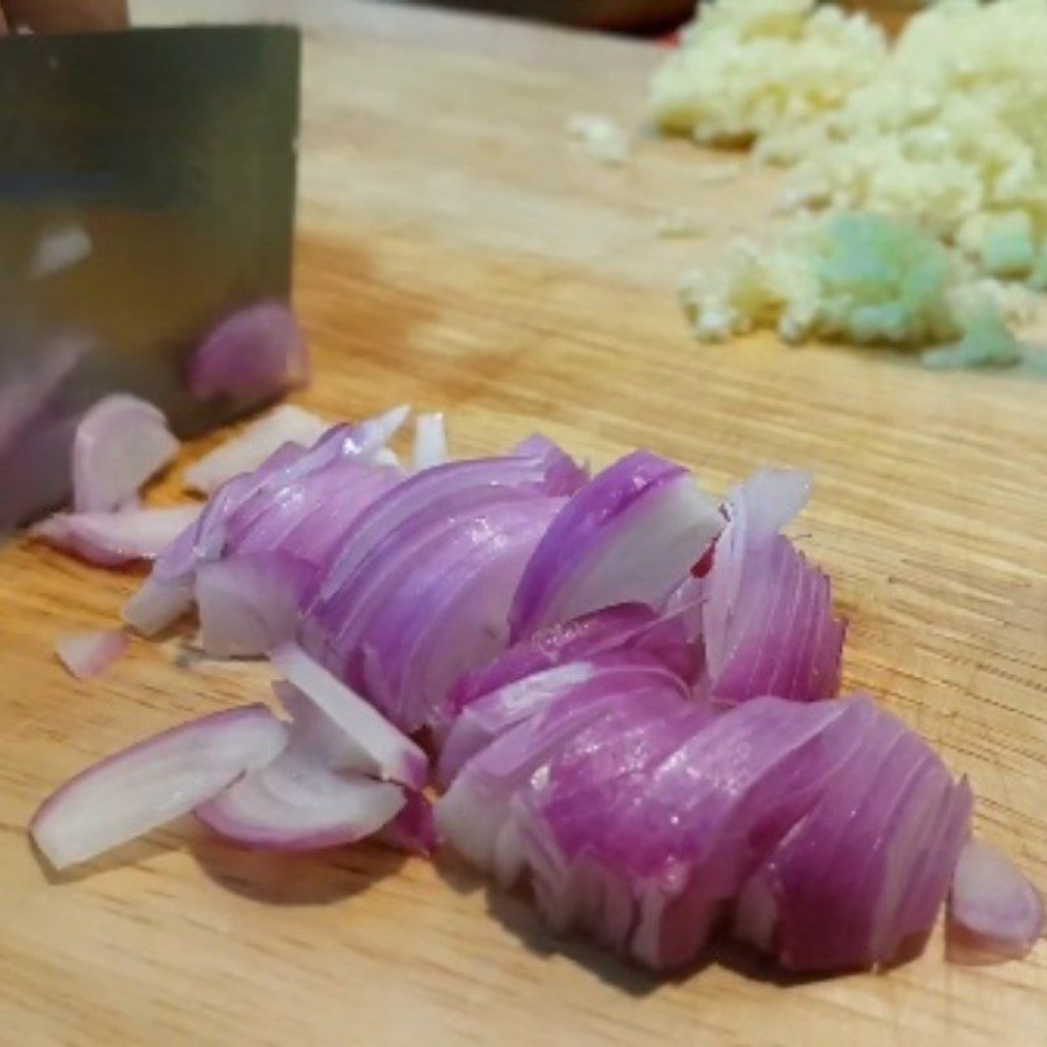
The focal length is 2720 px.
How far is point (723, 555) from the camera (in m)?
0.290
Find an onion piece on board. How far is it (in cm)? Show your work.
Pixel: (155, 781)
Endpoints: (37, 842), (278, 721)
Span in the image = sqrt((278 - 37)^2 + (842 - 721)^2) = 270 px
Real span ≈ 2.8 cm
Distance = focal length * real span / span in the image = 2720 * 2.8 / 270 = 28.2 cm
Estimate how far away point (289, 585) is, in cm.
29.7
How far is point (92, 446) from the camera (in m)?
0.333
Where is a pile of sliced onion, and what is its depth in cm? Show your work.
Pixel: (551, 699)
Endpoints: (151, 581), (1030, 887)
Span in the image = sqrt((1030 - 151)^2 + (887 - 581)^2) = 931 px
Real span ≈ 9.6 cm
Distance = focal length * real span / span in the image = 2720 * 9.6 / 931 = 28.0 cm
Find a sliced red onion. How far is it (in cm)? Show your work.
Pixel: (683, 809)
Endpoints: (538, 880), (860, 719)
Span in the image = sqrt((860 - 538)^2 + (880 - 719)^2) = 360 px
Real span ≈ 3.5 cm
Distance = focal length * real span / span in the image = 2720 * 3.5 / 360 = 26.4 cm
